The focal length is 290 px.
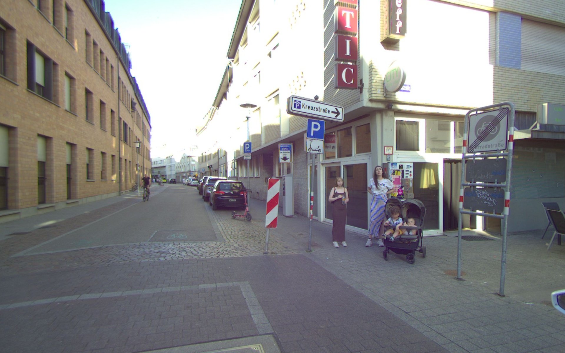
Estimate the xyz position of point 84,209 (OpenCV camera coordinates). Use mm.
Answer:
(-10015, 1491, 14466)

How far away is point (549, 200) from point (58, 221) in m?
16.5

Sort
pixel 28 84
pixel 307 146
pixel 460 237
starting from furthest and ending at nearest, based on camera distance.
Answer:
pixel 28 84 → pixel 460 237 → pixel 307 146

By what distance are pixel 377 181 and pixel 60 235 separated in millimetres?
8269

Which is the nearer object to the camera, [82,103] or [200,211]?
[200,211]

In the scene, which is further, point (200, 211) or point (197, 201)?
point (197, 201)

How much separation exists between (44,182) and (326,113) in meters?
15.1

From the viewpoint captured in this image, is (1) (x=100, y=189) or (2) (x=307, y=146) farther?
(1) (x=100, y=189)

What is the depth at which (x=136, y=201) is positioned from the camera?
17666mm

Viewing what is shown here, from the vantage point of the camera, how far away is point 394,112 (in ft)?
24.1

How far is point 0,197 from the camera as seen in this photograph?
11431mm

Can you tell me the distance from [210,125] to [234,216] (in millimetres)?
44611

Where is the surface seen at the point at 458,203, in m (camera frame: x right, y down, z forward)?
(2.78, 0.38, 4.62)

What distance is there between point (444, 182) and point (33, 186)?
640 inches

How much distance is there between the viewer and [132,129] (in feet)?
121

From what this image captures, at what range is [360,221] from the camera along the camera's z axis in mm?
10265

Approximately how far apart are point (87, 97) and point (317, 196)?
1874 cm

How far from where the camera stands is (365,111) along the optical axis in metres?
7.49

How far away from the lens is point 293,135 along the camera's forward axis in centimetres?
1154

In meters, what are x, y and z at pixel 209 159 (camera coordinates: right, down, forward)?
(-14.34, -3.49, 55.16)

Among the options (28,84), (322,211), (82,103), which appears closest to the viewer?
(322,211)

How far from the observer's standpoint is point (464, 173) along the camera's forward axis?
4571 mm

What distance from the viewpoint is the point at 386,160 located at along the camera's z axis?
679 centimetres
